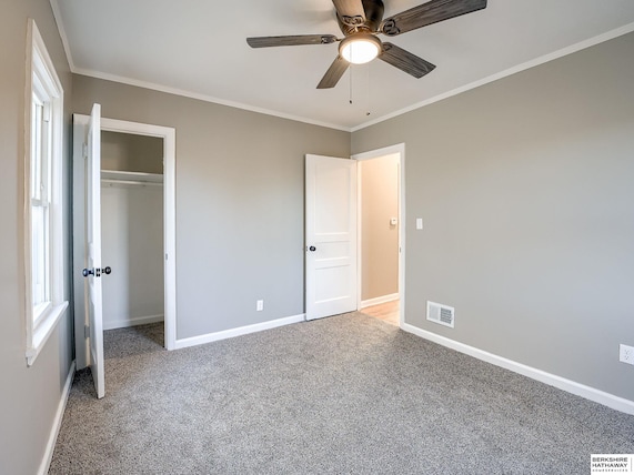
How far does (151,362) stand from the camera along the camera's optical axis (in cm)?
285

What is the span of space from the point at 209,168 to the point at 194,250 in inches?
33.0

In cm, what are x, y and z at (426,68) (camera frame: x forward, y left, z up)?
(202, -68, 105)

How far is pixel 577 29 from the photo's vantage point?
2.11 m

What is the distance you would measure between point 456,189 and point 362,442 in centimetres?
233

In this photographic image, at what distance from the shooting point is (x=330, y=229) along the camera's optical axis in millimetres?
4102

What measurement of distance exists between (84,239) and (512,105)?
12.1 feet

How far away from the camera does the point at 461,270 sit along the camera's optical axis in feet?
10.2

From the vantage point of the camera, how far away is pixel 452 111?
10.3ft

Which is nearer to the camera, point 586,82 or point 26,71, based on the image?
point 26,71

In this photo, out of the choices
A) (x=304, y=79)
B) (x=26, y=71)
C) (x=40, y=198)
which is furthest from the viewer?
(x=304, y=79)

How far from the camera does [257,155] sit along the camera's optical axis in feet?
11.8

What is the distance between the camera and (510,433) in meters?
1.92

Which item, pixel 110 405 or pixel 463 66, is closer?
pixel 110 405

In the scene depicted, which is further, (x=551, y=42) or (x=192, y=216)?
(x=192, y=216)

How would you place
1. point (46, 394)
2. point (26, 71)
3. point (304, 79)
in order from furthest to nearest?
point (304, 79)
point (46, 394)
point (26, 71)

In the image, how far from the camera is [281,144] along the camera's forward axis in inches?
149

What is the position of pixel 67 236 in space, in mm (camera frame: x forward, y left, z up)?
(2521, 1944, 5)

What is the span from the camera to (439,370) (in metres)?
2.74

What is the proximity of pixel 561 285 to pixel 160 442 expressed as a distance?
113 inches

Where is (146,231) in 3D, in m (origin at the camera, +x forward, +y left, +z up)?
(3.91, 2.06, 0.08)

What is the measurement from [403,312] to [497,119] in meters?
2.14

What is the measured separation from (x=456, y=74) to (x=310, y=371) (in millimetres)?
2791
